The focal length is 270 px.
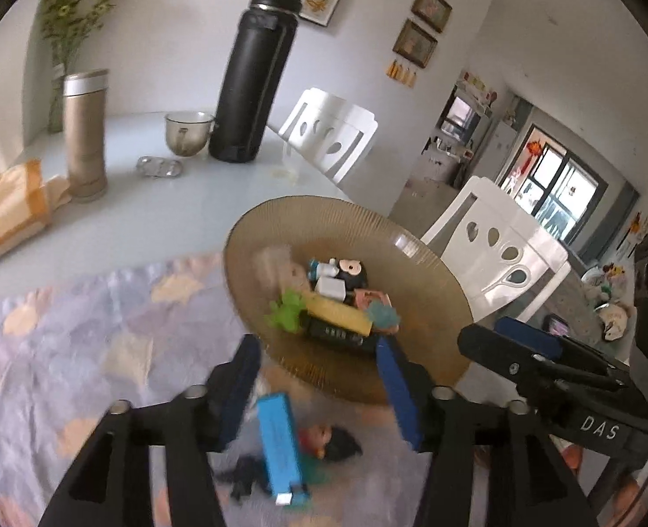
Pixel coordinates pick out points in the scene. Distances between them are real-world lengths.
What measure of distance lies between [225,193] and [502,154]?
5.136 meters

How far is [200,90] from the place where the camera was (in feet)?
2.241

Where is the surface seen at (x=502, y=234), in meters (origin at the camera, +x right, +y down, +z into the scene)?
(0.452, -0.075, 0.576)

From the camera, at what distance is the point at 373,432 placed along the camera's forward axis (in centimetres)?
20.4

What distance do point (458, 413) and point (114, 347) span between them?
0.810 ft

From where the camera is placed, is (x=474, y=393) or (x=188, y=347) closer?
(x=188, y=347)

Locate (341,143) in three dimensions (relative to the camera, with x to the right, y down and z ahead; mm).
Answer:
(50, -331, 693)

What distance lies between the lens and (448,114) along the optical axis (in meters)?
3.281

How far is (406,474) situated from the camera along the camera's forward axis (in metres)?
0.178

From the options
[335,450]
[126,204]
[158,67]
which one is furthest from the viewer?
[158,67]

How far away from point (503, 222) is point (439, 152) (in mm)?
3688

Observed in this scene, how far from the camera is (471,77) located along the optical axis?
2852mm

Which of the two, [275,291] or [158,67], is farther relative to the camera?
[158,67]

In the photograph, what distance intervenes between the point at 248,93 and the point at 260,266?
1.121 ft

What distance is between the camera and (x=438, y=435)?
0.200 ft

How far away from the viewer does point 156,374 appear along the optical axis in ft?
0.574

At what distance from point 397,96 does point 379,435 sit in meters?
1.376

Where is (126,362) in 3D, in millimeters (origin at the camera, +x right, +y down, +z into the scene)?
(-164, 81, 169)

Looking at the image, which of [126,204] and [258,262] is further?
[126,204]

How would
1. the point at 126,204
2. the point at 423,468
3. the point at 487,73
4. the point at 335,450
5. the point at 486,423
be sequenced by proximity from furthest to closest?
the point at 487,73, the point at 126,204, the point at 423,468, the point at 335,450, the point at 486,423

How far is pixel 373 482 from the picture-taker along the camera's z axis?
0.166 metres

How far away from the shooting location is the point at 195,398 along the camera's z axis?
0.069 metres

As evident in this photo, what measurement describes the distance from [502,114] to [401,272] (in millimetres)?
5494
